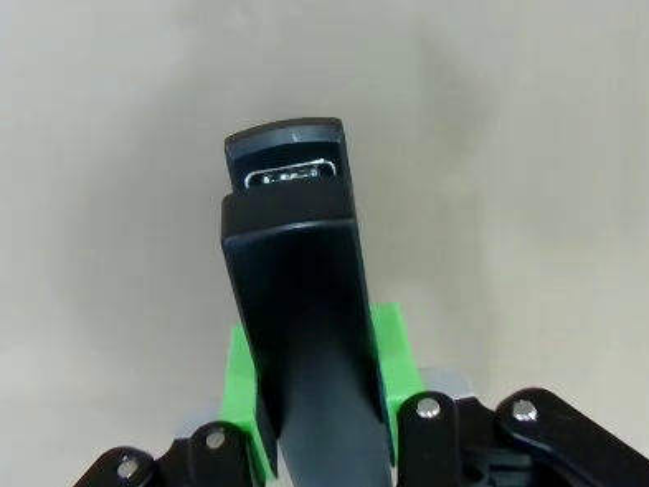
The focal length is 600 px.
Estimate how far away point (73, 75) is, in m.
0.145
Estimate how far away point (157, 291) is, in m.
0.167
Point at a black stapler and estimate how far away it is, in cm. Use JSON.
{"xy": [298, 271], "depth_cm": 11.7}
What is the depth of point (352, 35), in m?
0.158
